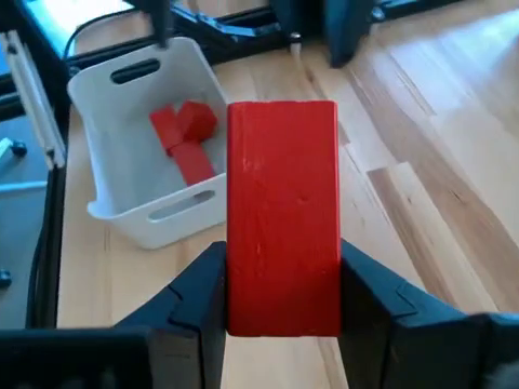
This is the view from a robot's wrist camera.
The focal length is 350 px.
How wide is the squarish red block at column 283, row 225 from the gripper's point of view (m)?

0.029

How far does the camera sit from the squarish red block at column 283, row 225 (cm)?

9.1

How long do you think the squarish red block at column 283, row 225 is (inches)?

2.4

